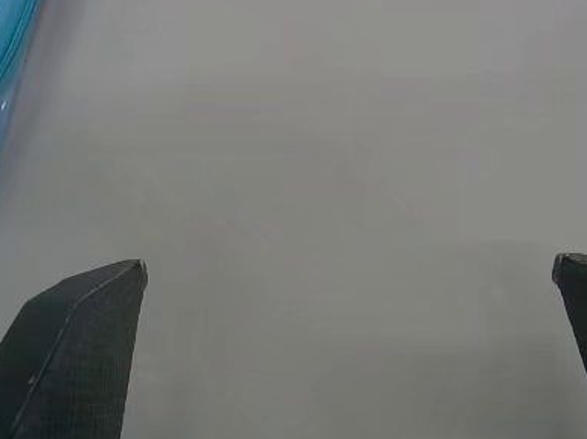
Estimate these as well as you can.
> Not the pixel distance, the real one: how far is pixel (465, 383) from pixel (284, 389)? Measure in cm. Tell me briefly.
Just about 3.4 cm.
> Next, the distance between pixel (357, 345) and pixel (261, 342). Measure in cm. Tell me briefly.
Estimated: 1.9 cm.
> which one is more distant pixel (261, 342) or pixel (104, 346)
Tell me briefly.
pixel (261, 342)
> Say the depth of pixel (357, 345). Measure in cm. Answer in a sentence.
It's roughly 11.8 cm from the lens.
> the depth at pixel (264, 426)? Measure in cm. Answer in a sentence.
I'd say 11.2 cm.
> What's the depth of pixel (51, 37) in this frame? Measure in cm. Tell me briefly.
About 18.0 cm from the camera.
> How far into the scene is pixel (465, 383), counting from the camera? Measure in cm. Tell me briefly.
Maybe 10.4 cm.
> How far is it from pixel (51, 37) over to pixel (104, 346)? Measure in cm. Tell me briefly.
Best guess: 13.2 cm.
